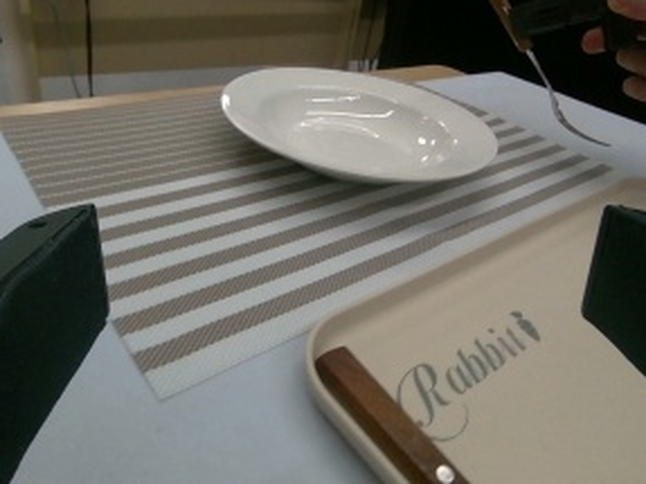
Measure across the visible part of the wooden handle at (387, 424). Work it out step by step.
Real size ≈ 1.5 cm
Opposite edges: (371, 440), (401, 412)
Size in pixels = √((401 − 371)² + (440 − 412)²) = 41 px
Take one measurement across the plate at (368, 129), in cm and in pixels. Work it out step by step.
Real size ≈ 20.3 cm
Opposite edges: (224, 110), (496, 144)
Size in pixels = √((496 − 224)² + (144 − 110)²) = 274 px
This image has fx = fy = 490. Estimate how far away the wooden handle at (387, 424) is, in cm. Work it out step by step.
Depth = focal length × real size ÷ size in pixels = 490 × 1.5 ÷ 41 = 17.9 cm
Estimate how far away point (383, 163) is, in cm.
39.4
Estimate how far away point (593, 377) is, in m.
0.22
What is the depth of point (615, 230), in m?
0.09
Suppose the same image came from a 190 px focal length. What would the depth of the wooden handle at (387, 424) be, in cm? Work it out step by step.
Depth = focal length × real size ÷ size in pixels = 190 × 1.5 ÷ 41 = 7.0 cm
